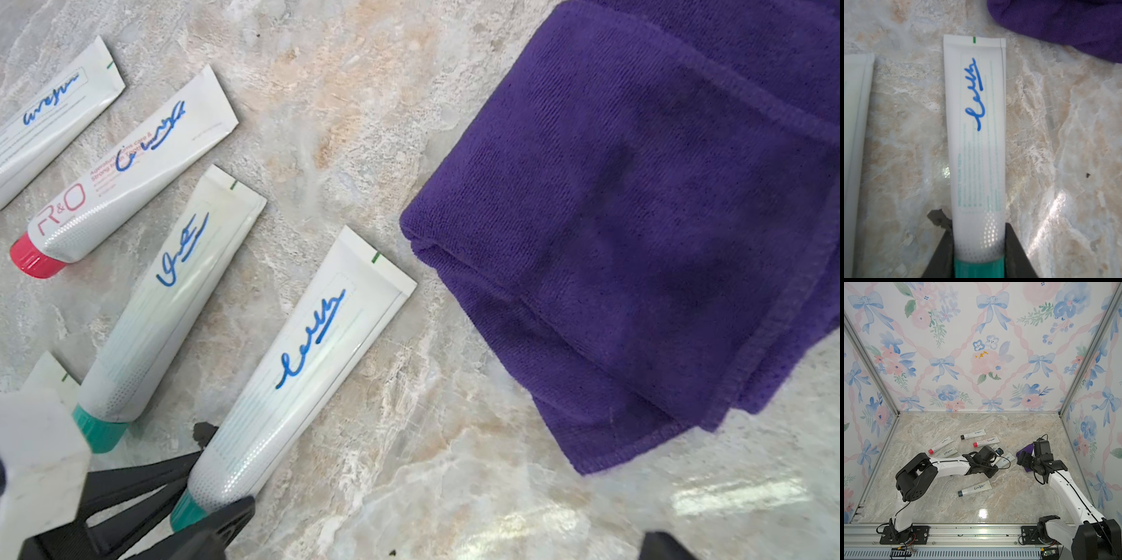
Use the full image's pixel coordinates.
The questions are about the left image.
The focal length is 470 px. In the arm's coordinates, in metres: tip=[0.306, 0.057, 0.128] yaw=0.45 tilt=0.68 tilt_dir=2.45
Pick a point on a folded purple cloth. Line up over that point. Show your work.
Folded purple cloth: pixel (668, 199)
Spot straight below the gripper: (534, 454)
Gap right in the picture ≈ 0.056 m
Gap up in the picture ≈ 0.095 m
Picture right, in the arm's axes = (cos(yaw), sin(yaw)) = (cos(0.45), sin(0.45)) = (0.900, 0.435)
Picture up, in the arm's axes = (-sin(yaw), cos(yaw)) = (-0.435, 0.900)
Move = gap right * picture right + gap up * picture up = 0.056 * (0.900, 0.435) + 0.095 * (-0.435, 0.900) = (0.009, 0.110) m
New position = tip + move = (0.306, 0.057) + (0.009, 0.110) = (0.315, 0.167) m
Length of the move = sqrt(0.009^2 + 0.110^2) = 0.110 m
Lined up already (within 0.02 m)? 0.110 >= 0.02, so no
